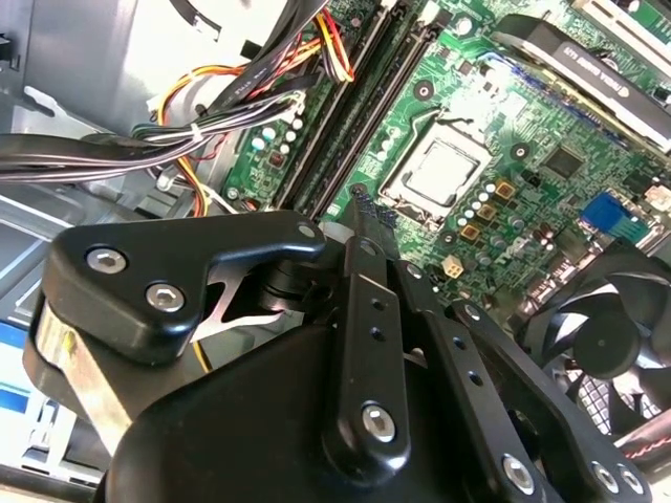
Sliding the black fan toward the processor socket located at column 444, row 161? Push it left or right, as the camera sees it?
Left.
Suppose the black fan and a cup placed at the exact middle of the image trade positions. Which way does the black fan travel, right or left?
Left.
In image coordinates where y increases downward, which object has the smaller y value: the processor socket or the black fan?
The processor socket.
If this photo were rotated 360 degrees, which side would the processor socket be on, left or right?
Right.
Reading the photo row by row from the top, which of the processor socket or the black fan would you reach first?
The processor socket.
